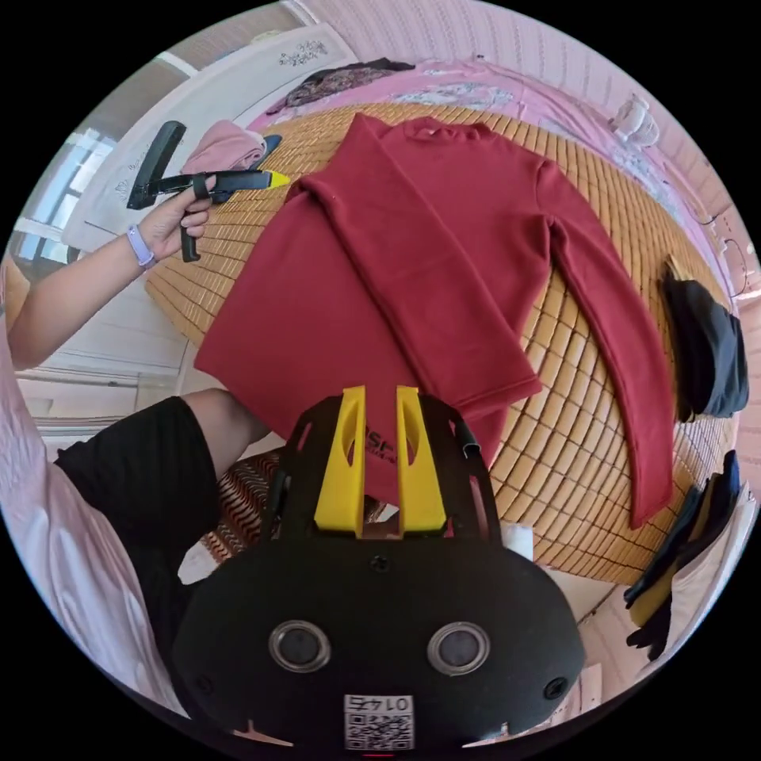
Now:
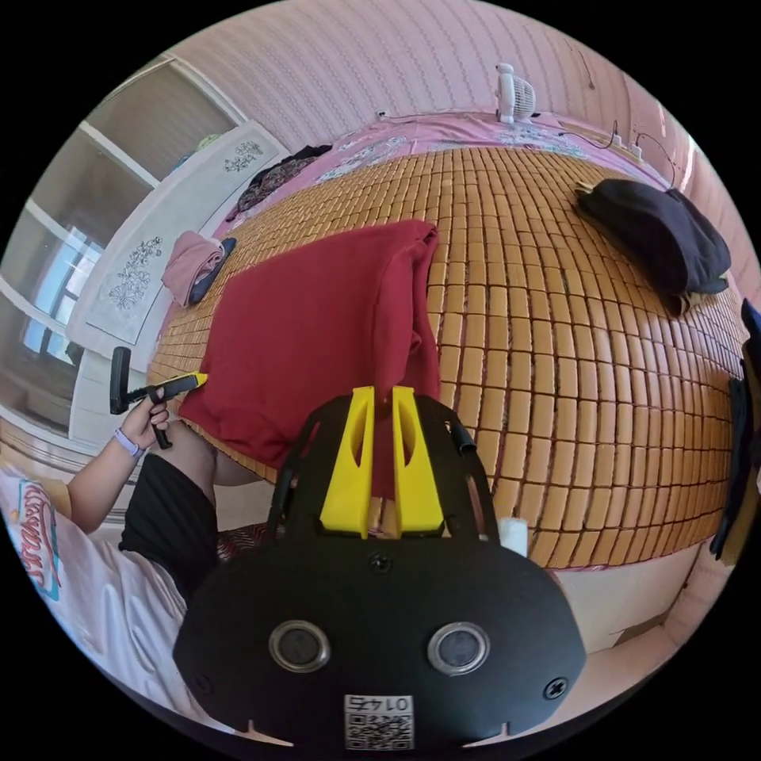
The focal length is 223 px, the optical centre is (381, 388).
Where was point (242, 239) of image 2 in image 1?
[290, 138]
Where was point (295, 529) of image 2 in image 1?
on the gripper
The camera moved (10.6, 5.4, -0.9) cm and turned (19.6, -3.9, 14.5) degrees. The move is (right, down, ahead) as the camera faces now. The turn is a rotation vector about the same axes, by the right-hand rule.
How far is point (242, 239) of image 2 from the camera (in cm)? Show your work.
Same point in image 1: (290, 138)
Lens distortion: too large to triangulate
Depth ≈ 59.9 cm
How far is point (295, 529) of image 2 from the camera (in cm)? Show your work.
Same point in image 1: it moves with the camera, so can't triangulate
Depth ≈ 5.5 cm
